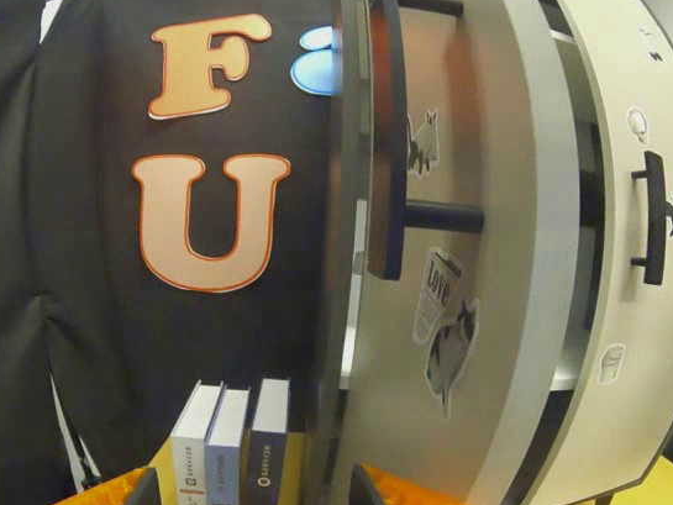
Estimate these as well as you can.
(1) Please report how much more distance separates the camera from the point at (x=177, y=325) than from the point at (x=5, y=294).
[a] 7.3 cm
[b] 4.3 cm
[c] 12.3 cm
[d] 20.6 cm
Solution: d
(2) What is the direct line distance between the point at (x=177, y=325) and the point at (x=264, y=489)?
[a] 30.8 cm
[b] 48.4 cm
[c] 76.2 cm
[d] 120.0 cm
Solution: b
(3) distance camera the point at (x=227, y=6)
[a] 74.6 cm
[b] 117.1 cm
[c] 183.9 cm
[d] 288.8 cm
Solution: a
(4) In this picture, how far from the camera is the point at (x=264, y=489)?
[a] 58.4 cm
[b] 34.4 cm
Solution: b
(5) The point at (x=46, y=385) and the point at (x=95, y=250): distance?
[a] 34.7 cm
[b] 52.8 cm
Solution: a
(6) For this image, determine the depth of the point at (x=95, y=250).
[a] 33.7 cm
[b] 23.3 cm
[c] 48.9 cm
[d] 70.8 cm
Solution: d
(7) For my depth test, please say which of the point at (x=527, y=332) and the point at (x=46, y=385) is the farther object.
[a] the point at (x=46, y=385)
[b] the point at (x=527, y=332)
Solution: a
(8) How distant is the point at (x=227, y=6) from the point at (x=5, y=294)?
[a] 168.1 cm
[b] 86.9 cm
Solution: b
